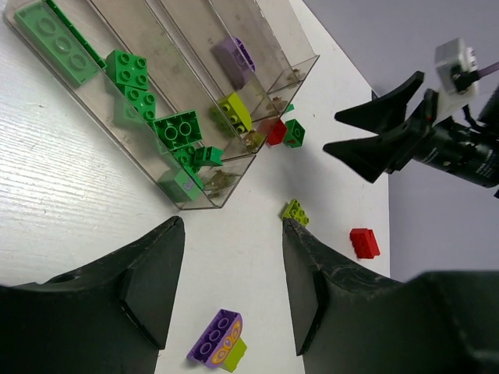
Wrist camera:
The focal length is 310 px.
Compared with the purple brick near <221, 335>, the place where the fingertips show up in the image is higher.
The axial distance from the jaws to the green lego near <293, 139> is 279 millimetres.
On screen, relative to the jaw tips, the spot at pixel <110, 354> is lower.
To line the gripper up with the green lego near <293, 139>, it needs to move 80 millimetres to the right.
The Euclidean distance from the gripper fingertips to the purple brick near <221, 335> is 226 millimetres.
